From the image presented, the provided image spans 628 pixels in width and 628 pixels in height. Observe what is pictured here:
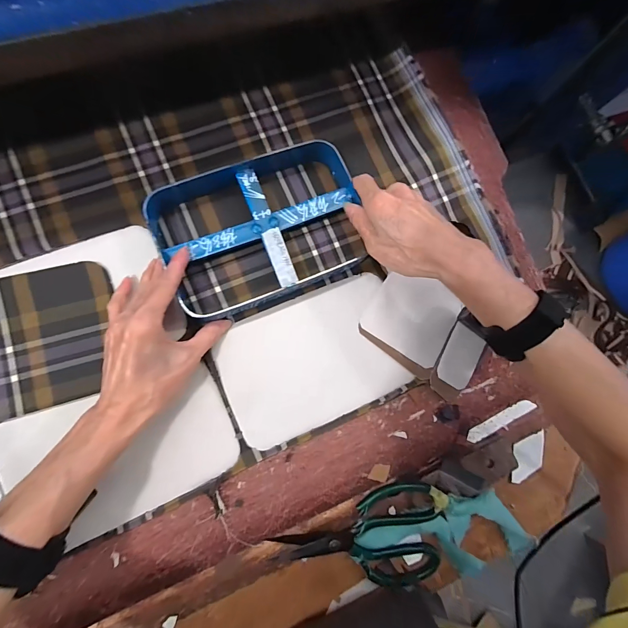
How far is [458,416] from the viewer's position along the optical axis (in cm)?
35.5

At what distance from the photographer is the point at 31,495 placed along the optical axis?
0.733 feet

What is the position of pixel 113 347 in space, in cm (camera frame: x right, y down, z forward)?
(-16.3, 2.7, 26.4)

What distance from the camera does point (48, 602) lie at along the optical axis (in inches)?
11.26

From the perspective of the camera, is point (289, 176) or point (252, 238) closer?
point (252, 238)

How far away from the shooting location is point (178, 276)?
0.293 meters

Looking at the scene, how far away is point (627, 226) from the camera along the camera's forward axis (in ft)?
4.592

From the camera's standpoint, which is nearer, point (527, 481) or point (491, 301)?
point (491, 301)

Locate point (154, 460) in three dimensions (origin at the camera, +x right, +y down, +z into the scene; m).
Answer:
(-0.153, 0.141, 0.314)

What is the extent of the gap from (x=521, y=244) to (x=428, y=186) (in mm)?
139

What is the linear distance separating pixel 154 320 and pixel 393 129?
1.111ft

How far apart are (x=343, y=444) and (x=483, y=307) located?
0.627ft

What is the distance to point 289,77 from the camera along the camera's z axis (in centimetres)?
38.2

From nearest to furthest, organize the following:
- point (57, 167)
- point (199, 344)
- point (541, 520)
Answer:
point (199, 344) < point (57, 167) < point (541, 520)

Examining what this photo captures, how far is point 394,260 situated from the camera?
29.5cm

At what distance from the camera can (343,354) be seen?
1.149 ft

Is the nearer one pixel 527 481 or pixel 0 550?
pixel 0 550

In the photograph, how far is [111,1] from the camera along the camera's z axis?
0.797 feet

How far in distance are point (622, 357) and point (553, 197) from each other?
0.743m

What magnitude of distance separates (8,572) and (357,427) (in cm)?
27.7

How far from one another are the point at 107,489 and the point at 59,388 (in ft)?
0.349

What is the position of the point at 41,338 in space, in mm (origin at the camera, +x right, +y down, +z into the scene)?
(-267, 24, 319)

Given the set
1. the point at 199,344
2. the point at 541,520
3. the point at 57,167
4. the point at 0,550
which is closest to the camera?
the point at 0,550
